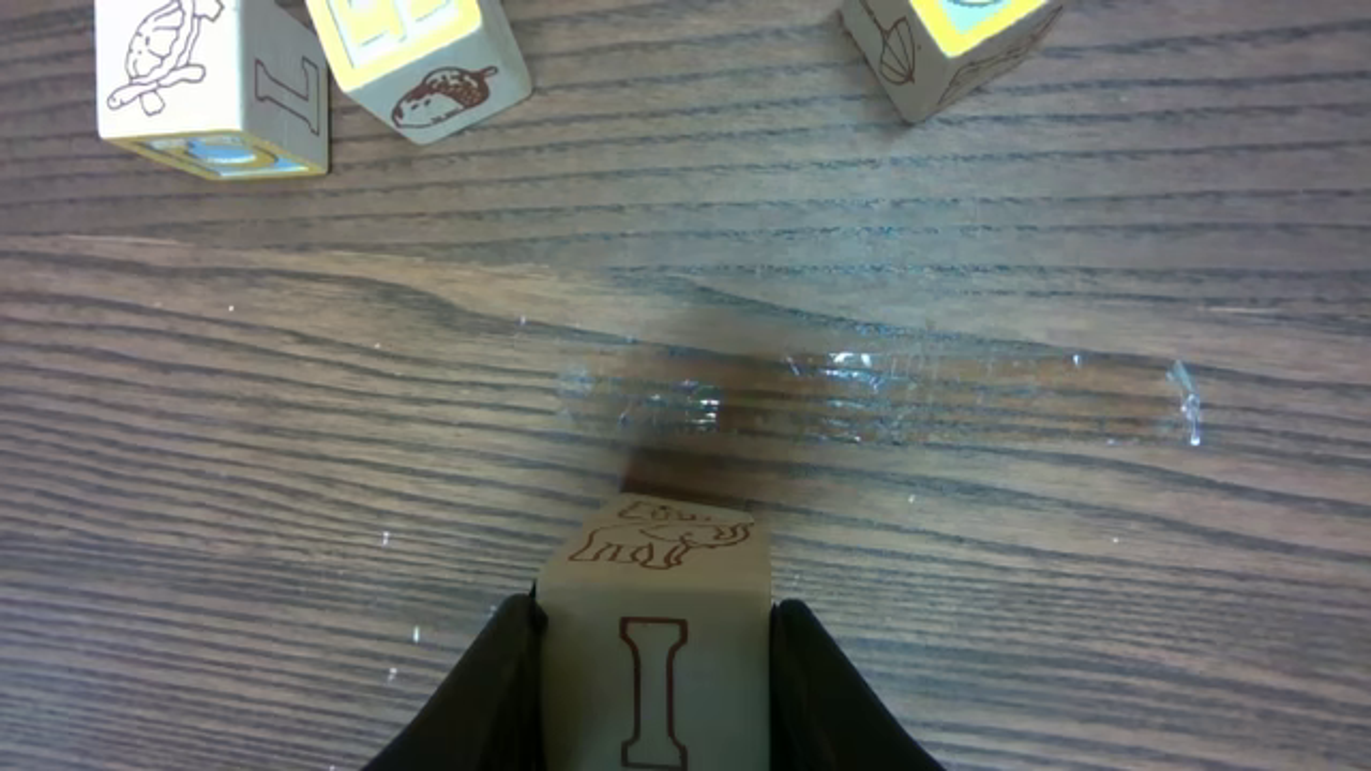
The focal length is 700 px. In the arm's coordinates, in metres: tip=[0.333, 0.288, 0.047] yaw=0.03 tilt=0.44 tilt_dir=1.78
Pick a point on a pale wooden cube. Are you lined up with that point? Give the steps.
Pale wooden cube: pixel (654, 590)
Going straight down, the gripper lands at: (677, 637)
Error right in the picture ≈ -0.002 m
Error up in the picture ≈ 0.009 m
Picture right, in the arm's axes = (cos(yaw), sin(yaw)) = (cos(0.03), sin(0.03)) = (1.000, 0.030)
Picture up, in the arm's axes = (-sin(yaw), cos(yaw)) = (-0.030, 1.000)
Move = error right · picture right + error up · picture up = -0.002 · (1.000, 0.030) + 0.009 · (-0.030, 1.000) = (-0.002, 0.009) m
New position = tip + move = (0.333, 0.288) + (-0.002, 0.009) = (0.331, 0.297) m
Distance to move = √((-0.002)² + 0.009²) = 0.009 m
Lined up (within 0.02 m)? 0.009 < 0.02, so yes
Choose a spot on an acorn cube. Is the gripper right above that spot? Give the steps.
Acorn cube: pixel (418, 67)
Going straight down, the gripper lands at: (677, 637)
Error right in the picture ≈ -0.050 m
Error up in the picture ≈ 0.094 m
Picture right, in the arm's axes = (cos(yaw), sin(yaw)) = (cos(0.03), sin(0.03)) = (1.000, 0.030)
Picture up, in the arm's axes = (-sin(yaw), cos(yaw)) = (-0.030, 1.000)
Move = error right · picture right + error up · picture up = -0.050 · (1.000, 0.030) + 0.094 · (-0.030, 1.000) = (-0.053, 0.092) m
New position = tip + move = (0.333, 0.288) + (-0.053, 0.092) = (0.280, 0.380) m
Distance to move = √((-0.053)² + 0.092²) = 0.106 m
Lined up (within 0.02 m)? 0.106 ≥ 0.02, so no
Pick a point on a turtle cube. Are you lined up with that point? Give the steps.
Turtle cube: pixel (211, 88)
Going straight down, the gripper lands at: (677, 637)
Error right in the picture ≈ -0.091 m
Error up in the picture ≈ 0.091 m
Picture right, in the arm's axes = (cos(yaw), sin(yaw)) = (cos(0.03), sin(0.03)) = (1.000, 0.030)
Picture up, in the arm's axes = (-sin(yaw), cos(yaw)) = (-0.030, 1.000)
Move = error right · picture right + error up · picture up = -0.091 · (1.000, 0.030) + 0.091 · (-0.030, 1.000) = (-0.094, 0.088) m
New position = tip + move = (0.333, 0.288) + (-0.094, 0.088) = (0.239, 0.376) m
Distance to move = √((-0.094)² + 0.088²) = 0.129 m
Lined up (within 0.02 m)? 0.129 ≥ 0.02, so no
